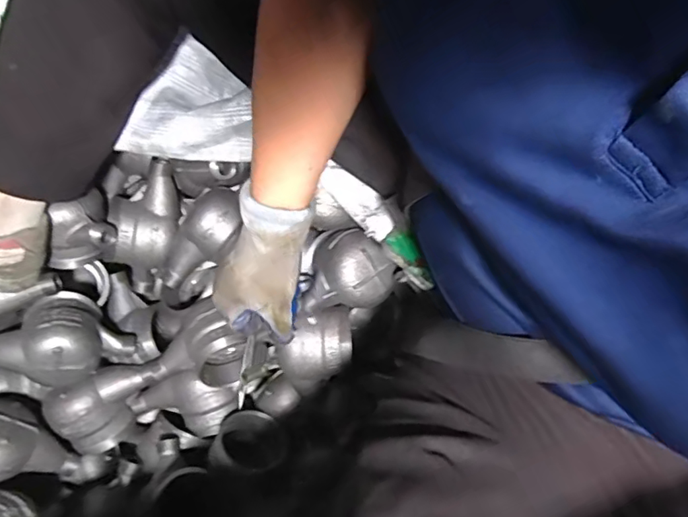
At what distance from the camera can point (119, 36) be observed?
1.307ft

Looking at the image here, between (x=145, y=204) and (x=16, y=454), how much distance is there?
287mm

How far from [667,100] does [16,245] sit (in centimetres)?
54.5

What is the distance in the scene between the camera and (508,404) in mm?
319

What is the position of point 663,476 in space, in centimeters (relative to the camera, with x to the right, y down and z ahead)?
(18.9, 12.9, 30.8)

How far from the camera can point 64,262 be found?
0.58 meters

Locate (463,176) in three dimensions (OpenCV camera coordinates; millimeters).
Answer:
(52, -36, 225)

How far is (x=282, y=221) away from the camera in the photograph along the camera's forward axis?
0.39 meters

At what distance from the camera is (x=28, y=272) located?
529mm

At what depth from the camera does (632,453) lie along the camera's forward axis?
0.31m

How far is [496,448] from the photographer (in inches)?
12.02

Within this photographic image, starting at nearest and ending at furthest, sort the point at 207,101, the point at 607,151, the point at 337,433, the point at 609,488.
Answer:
the point at 607,151
the point at 609,488
the point at 207,101
the point at 337,433

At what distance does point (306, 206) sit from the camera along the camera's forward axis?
0.40 metres

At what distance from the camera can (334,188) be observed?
0.48m

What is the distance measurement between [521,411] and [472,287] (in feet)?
0.27

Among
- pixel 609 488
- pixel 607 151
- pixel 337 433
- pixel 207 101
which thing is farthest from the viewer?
pixel 337 433

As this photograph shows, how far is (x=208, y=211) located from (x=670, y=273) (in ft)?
1.57

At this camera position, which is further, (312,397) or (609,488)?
(312,397)

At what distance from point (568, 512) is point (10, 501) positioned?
0.49 m

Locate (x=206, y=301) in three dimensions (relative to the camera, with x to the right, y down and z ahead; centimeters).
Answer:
(-15.2, 4.7, 58.0)

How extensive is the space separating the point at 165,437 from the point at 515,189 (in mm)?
524

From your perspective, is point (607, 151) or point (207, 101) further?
point (207, 101)
